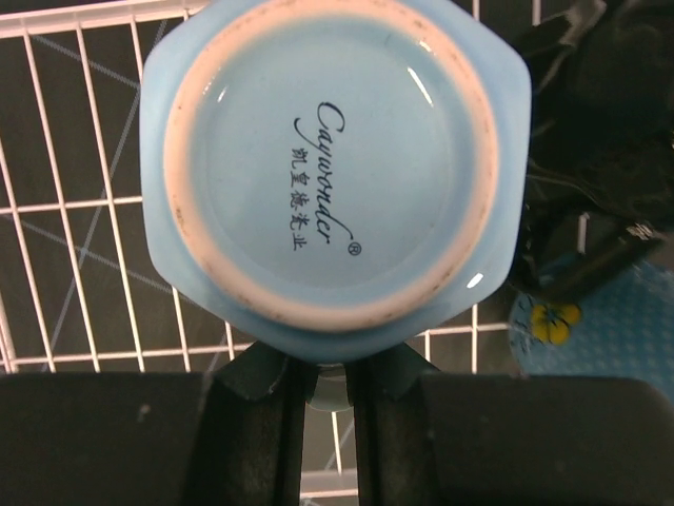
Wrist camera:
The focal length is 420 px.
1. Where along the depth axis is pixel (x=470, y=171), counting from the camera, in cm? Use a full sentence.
Pixel (x=470, y=171) sits 6.8cm from the camera.
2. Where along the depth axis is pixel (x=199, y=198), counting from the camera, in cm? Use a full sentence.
Pixel (x=199, y=198) sits 6.9cm from the camera.
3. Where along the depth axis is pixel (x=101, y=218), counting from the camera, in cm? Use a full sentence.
Pixel (x=101, y=218) sits 22.7cm from the camera.
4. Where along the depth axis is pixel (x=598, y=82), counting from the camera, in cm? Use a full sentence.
Pixel (x=598, y=82) sits 11.1cm from the camera.
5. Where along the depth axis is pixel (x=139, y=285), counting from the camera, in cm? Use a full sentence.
Pixel (x=139, y=285) sits 23.5cm from the camera.
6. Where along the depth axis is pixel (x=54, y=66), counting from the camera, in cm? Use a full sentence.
Pixel (x=54, y=66) sits 20.9cm from the camera.
